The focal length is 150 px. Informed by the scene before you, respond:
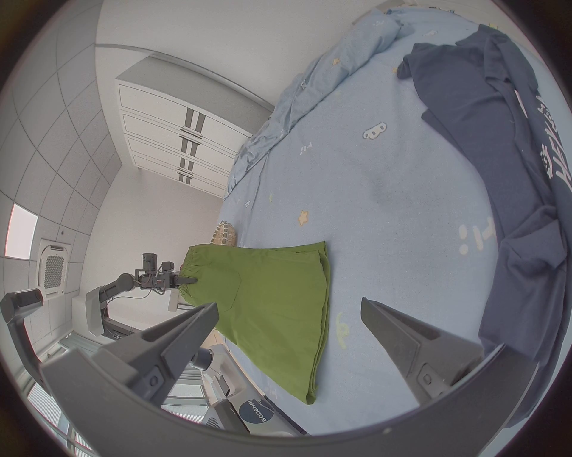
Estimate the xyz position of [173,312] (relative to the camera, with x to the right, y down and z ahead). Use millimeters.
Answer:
(-2377, 1773, 2587)

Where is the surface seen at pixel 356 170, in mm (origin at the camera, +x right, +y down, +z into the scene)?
(132, -109, 260)

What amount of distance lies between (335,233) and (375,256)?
85 mm

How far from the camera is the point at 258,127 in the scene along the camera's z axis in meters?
1.314

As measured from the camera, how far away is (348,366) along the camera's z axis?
0.158 m

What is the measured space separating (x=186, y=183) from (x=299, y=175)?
8.320ft

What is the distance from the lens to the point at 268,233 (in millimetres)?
464

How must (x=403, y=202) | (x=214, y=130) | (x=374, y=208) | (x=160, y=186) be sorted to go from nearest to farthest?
(x=403, y=202)
(x=374, y=208)
(x=214, y=130)
(x=160, y=186)

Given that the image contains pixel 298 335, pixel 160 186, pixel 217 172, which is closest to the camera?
pixel 298 335

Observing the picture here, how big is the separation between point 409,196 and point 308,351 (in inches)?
10.95

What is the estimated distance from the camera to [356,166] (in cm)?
26.3

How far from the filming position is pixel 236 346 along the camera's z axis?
0.407 meters

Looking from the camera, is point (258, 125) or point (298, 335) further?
point (258, 125)

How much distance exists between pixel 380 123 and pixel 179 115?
1663 mm

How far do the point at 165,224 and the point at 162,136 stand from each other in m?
1.621

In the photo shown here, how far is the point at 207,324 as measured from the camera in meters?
0.076

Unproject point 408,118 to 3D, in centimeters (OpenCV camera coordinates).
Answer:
(21.3, -19.0, 18.4)

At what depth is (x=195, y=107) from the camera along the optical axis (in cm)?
99.3

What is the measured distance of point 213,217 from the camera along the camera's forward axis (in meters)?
2.611

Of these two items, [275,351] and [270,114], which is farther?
[270,114]

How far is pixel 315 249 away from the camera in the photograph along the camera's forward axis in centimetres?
27.8

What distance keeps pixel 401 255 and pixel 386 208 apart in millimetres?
70
